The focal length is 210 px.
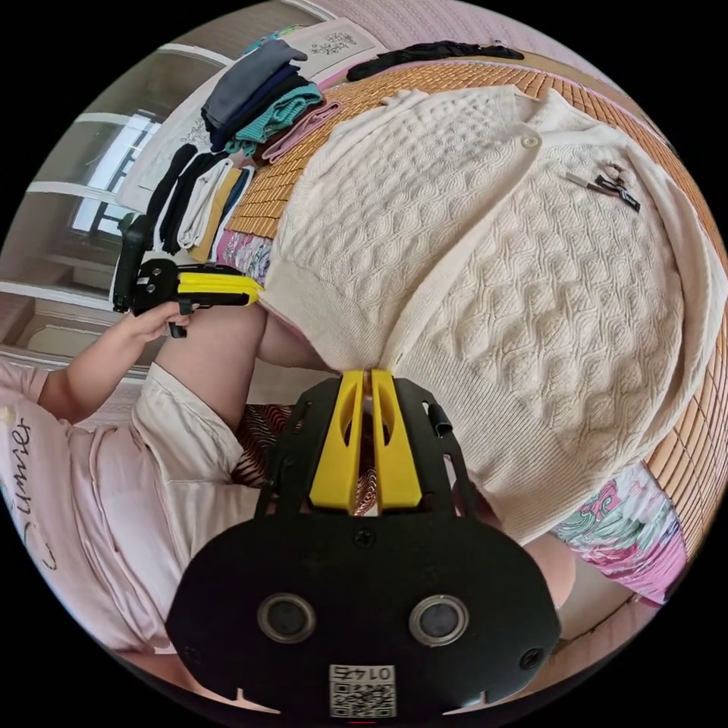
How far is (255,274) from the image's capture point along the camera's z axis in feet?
0.978

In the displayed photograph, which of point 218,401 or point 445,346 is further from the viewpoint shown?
point 218,401

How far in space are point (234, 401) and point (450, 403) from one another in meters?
0.365

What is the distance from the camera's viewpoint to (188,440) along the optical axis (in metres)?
0.249

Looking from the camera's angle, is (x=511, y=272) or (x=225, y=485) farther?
(x=225, y=485)

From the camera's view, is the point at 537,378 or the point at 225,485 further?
the point at 225,485

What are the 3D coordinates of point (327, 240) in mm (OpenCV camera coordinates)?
(-40, -138, 198)

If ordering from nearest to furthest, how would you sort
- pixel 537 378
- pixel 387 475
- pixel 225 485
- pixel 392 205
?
pixel 387 475 → pixel 537 378 → pixel 392 205 → pixel 225 485

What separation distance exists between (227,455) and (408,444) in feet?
1.126

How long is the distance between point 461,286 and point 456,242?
0.037m

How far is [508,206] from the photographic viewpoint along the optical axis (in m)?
0.117

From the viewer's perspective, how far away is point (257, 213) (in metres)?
0.334

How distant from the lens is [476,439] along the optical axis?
13.6cm

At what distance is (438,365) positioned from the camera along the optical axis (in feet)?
0.484

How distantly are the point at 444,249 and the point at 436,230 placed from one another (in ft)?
0.066

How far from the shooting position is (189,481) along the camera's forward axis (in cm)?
21.1

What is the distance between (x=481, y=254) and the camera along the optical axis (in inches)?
5.11

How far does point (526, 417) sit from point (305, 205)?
32.4 cm

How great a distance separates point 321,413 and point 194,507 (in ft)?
0.904

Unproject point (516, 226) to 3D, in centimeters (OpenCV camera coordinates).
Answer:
(11.6, -11.0, 11.5)

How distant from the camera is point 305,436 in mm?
77

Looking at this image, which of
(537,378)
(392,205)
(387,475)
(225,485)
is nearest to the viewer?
(387,475)

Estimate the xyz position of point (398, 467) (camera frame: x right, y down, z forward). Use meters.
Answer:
(0.011, 0.033, 0.067)
